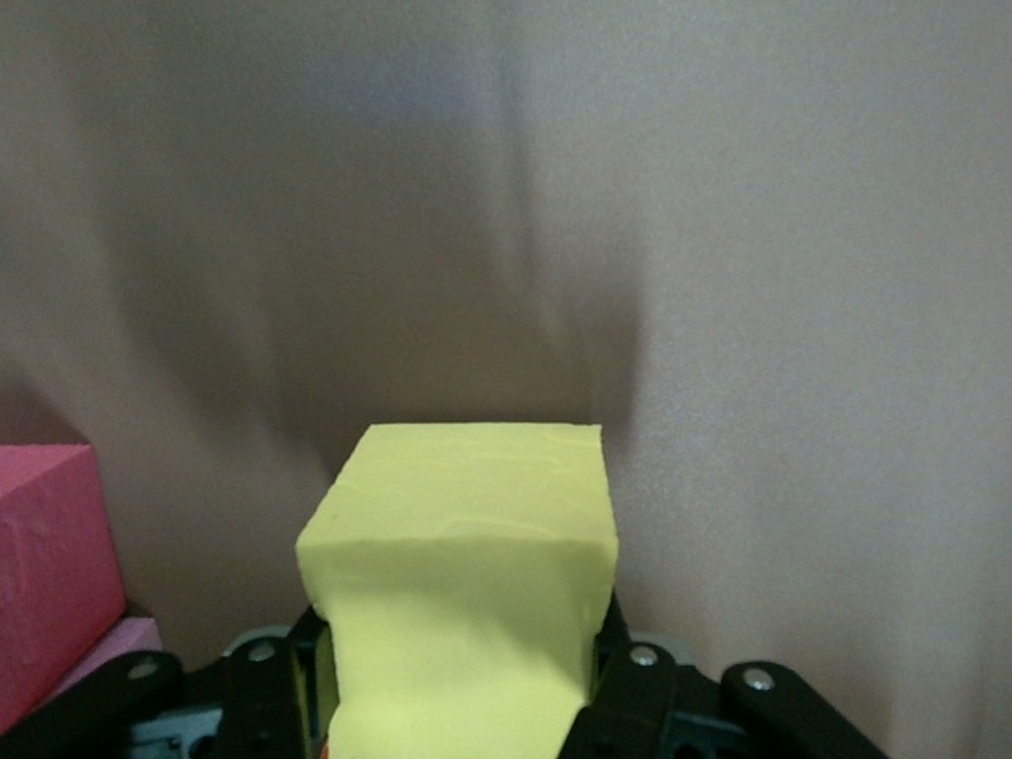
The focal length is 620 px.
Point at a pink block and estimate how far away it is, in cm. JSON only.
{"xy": [60, 585], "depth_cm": 17.4}
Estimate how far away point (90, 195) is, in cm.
16.4
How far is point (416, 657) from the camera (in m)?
0.124
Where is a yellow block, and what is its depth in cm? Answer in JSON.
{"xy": [459, 549], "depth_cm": 11.6}
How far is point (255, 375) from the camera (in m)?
0.177
